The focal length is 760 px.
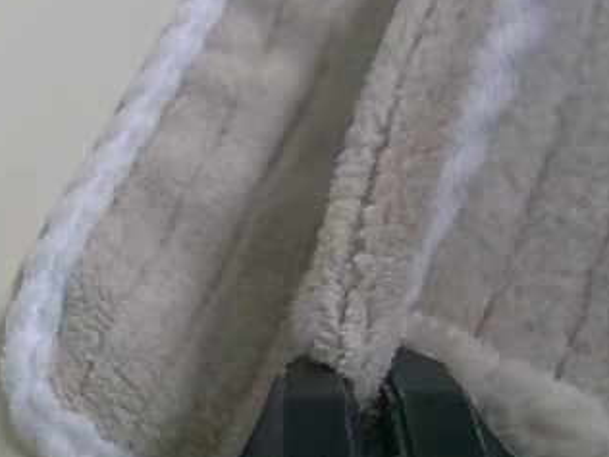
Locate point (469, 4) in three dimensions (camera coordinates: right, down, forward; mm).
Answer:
(24, -32, 113)

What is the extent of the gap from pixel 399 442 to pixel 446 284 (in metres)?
0.034

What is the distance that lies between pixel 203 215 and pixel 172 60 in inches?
1.28

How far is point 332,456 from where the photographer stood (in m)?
0.068

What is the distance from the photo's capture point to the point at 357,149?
0.338 feet

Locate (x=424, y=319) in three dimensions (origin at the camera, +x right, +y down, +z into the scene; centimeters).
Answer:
(1.5, 1.2, 9.7)

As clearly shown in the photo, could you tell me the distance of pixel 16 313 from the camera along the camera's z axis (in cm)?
11.3

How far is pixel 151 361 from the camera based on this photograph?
10.6 centimetres

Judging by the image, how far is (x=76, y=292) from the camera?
11.3 cm

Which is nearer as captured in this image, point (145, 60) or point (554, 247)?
point (554, 247)

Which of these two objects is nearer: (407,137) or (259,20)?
(407,137)

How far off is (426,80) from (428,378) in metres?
0.047

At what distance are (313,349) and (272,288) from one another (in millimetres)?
25

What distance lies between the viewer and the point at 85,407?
10.4cm

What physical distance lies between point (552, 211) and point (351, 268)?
3.1cm

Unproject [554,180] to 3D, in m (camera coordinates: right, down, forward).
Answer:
(0.034, -0.006, 0.106)

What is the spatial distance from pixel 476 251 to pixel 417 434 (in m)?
0.038

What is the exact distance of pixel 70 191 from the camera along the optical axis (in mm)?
122

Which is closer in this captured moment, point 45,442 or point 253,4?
point 45,442

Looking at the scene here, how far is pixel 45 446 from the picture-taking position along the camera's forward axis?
0.103 metres

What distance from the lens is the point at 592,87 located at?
0.113m
